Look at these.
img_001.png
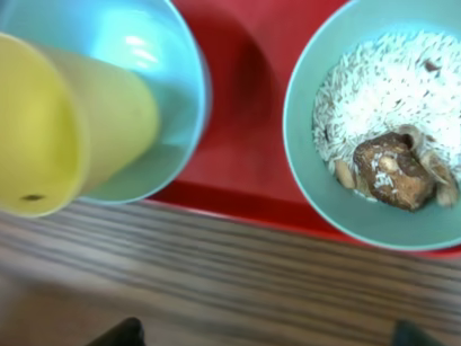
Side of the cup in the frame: left.
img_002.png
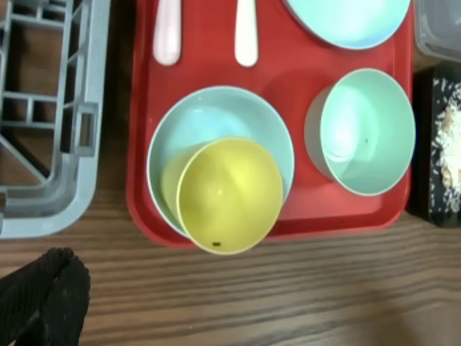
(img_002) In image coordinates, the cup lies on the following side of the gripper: right.
